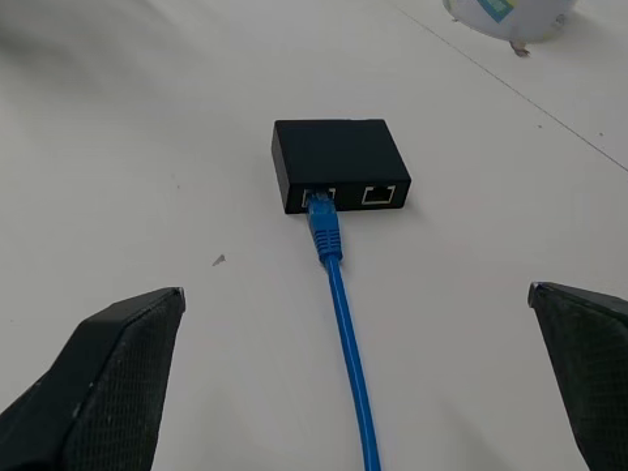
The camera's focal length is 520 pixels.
[request] Between point x=293, y=108 and the small black box located at x=340, y=162, what's closest to the camera?
(A) point x=293, y=108 (B) the small black box located at x=340, y=162
[reply] B
[request] How far from the camera would you say point x=180, y=68 is?
(A) 20.6 centimetres (B) 14.5 centimetres (C) 10.2 centimetres (D) 29.2 centimetres
[reply] D
[request] Tell me how far it is between point x=353, y=114 and the small black box located at x=340, y=162.
(A) 1.8 centimetres (B) 2.8 centimetres (C) 6.9 centimetres (D) 4.4 centimetres
[reply] C
[request] how far away is point x=293, y=108 from point x=603, y=452
(A) 41.2 centimetres (B) 13.4 centimetres (C) 23.5 centimetres
[reply] C
